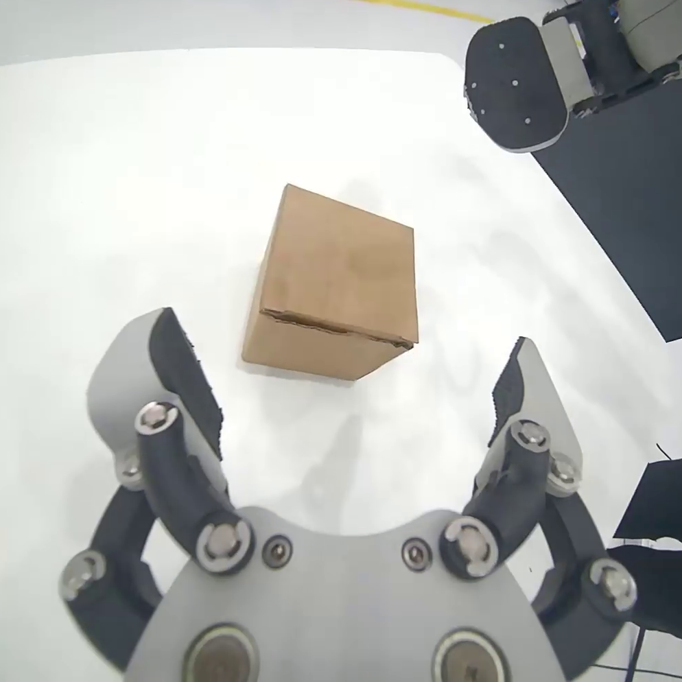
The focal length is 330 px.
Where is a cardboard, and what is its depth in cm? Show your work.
Location: (335, 293)
Opposite edges: (259, 271), (416, 306)
Apparent size = √((416 − 259)² + (306 − 271)²) = 161 px
Actual size ≈ 8.5 cm
Distance = focal length × actual size / apparent size = 330 × 8.5 / 161 = 17.4 cm
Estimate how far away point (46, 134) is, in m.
0.22
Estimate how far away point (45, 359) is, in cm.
17.7
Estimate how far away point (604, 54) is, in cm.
13.4
